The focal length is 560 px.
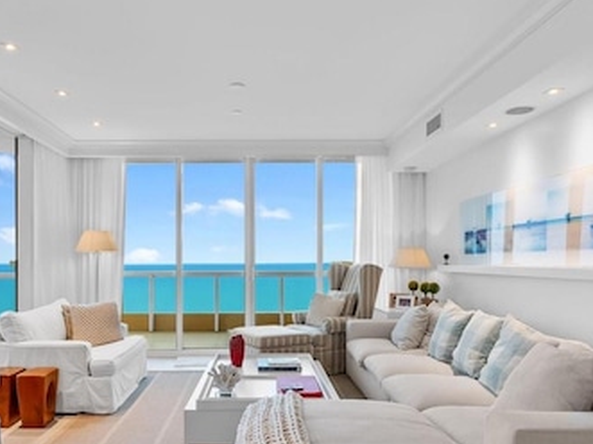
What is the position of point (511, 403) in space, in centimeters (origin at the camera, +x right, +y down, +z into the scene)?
(97, 83, 262)

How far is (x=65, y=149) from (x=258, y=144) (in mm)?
2328

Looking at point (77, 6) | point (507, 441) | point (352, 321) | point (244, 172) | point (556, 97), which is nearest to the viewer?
point (507, 441)

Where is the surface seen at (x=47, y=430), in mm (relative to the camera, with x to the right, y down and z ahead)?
(-1828, 1532, 3931)

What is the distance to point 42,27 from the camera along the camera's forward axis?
11.4 feet

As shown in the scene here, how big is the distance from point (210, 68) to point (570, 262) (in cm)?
286

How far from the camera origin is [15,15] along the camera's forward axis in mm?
3287

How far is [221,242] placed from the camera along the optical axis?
8.76 m

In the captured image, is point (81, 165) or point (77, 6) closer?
point (77, 6)

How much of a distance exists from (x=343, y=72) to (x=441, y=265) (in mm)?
2854

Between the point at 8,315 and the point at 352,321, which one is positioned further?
the point at 352,321

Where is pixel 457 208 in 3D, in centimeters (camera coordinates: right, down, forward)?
(167, -13, 609)

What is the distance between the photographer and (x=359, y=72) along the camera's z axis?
4483 millimetres

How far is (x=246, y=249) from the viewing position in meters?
6.92

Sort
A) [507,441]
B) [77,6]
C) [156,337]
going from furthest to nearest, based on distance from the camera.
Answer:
[156,337] > [77,6] > [507,441]

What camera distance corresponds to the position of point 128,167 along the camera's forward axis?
282 inches

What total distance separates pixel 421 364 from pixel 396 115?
2.70 m

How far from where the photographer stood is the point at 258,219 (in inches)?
278

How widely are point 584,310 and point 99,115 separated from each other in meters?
4.54

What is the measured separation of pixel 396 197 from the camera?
7130mm

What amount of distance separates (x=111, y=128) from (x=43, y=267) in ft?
5.65

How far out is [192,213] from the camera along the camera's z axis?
799 cm

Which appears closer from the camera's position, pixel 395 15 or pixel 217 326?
pixel 395 15
